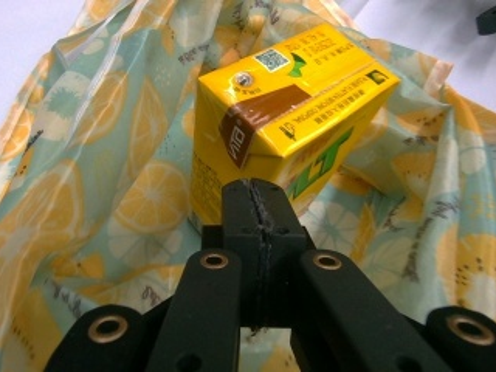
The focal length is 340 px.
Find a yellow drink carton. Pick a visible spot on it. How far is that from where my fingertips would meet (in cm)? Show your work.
Where the fingertips would meet: at (248, 208), depth ≈ 11.4 cm
Yellow drink carton: at (287, 117), depth ≈ 12.3 cm
Ahead = object depth - fingertip depth = 12.3 - 11.4 = 0.9 cm
Right of the fingertips ≈ 1.5 cm
Down from the fingertips ≈ -3.3 cm
Total distance = sqrt(ahead^2 + right^2 + down^2) = sqrt(0.9^2 + 1.5^2 + (-3.3)^2) = 3.7 cm
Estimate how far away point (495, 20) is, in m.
0.271
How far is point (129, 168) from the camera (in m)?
0.139
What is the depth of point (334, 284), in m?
0.065
